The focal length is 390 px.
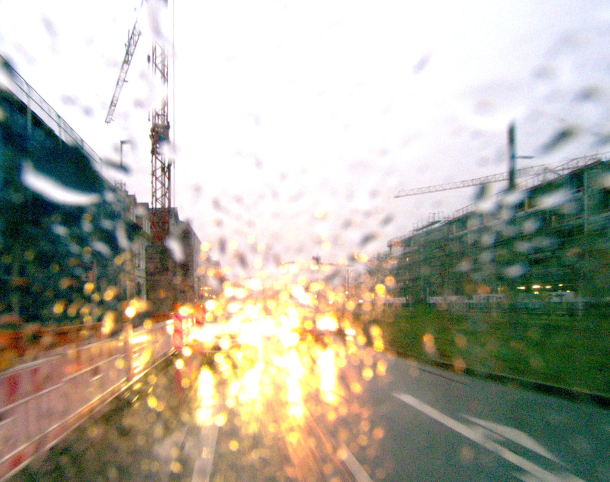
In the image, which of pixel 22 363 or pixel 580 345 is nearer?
pixel 22 363

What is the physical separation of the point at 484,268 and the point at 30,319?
3369 inches

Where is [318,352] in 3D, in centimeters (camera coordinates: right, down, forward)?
(43, 450, 1545)

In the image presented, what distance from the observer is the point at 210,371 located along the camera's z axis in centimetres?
1032

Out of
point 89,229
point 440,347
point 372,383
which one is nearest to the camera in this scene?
point 372,383

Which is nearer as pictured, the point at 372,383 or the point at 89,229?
the point at 372,383

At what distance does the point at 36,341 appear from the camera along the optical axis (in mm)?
5307

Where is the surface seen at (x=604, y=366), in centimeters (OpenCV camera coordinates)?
(693, 309, 1025)

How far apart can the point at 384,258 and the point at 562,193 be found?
5505 centimetres

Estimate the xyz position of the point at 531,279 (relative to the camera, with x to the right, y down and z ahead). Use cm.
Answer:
(3518, 699, 6944)

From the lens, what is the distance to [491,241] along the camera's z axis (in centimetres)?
8104

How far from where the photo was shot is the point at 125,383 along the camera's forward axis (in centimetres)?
596

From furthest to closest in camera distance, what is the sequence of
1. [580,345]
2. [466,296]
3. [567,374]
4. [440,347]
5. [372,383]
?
1. [466,296]
2. [580,345]
3. [440,347]
4. [567,374]
5. [372,383]

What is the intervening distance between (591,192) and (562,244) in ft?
37.6

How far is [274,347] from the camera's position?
13.6 m

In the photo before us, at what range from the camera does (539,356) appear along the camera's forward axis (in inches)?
464

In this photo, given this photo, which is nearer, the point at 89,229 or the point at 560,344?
the point at 560,344

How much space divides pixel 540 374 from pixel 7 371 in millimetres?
9683

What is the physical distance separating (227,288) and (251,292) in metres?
0.75

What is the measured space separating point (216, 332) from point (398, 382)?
522 centimetres

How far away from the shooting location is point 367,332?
773 inches

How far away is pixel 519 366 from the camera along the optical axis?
9312 millimetres

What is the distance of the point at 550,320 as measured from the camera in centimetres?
3647
